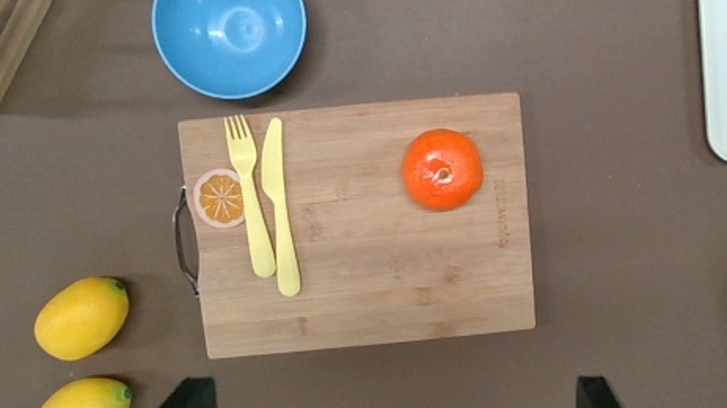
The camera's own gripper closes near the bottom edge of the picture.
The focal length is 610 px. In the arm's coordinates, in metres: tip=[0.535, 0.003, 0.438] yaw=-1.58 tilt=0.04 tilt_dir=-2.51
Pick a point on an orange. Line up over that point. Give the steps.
Orange: at (443, 170)
Going straight down, the gripper lands at: (414, 178)
Gap right in the image: about 0.026 m
Gap up in the image: about 0.006 m
Image right, in the arm's axes = (cos(yaw), sin(yaw)) = (cos(-1.58), sin(-1.58)) = (-0.009, -1.000)
Image up, in the arm's axes = (-sin(yaw), cos(yaw)) = (1.000, -0.009)
Move = gap right * image right + gap up * image up = 0.026 * (-0.009, -1.000) + 0.006 * (1.000, -0.009) = (0.006, -0.026) m
Goal = tip + move = (0.535, 0.003) + (0.006, -0.026) = (0.541, -0.023) m
Distance to move = sqrt(0.006^2 + (-0.026)^2) = 0.027 m
Already lined up (within 0.02 m)? 0.027 >= 0.02, so no
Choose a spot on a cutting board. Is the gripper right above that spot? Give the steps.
Cutting board: at (394, 270)
Going straight down, the gripper lands at: (414, 178)
Gap right in the image: about -0.021 m
Gap up in the image: about -0.100 m
Image right, in the arm's axes = (cos(yaw), sin(yaw)) = (cos(-1.58), sin(-1.58)) = (-0.009, -1.000)
Image up, in the arm's axes = (-sin(yaw), cos(yaw)) = (1.000, -0.009)
Move = gap right * image right + gap up * image up = -0.021 * (-0.009, -1.000) + (-0.100) * (1.000, -0.009) = (-0.100, 0.022) m
Goal = tip + move = (0.535, 0.003) + (-0.100, 0.022) = (0.435, 0.025) m
Distance to move = sqrt((-0.100)^2 + 0.022^2) = 0.102 m
Lined up (within 0.02 m)? 0.102 >= 0.02, so no
